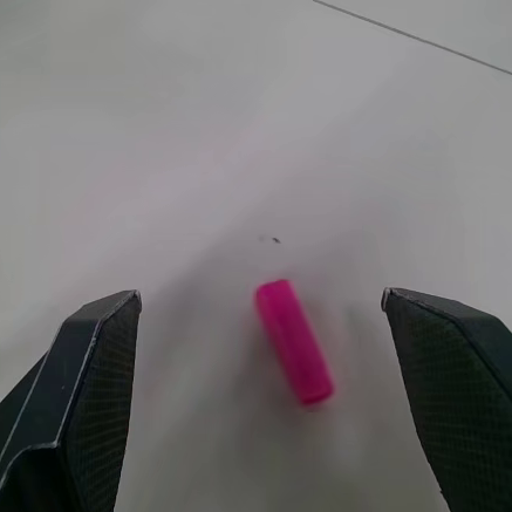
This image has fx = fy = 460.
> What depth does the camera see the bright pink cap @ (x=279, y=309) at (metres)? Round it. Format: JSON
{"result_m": 0.11}
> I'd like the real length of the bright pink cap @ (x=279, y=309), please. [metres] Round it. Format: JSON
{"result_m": 0.03}
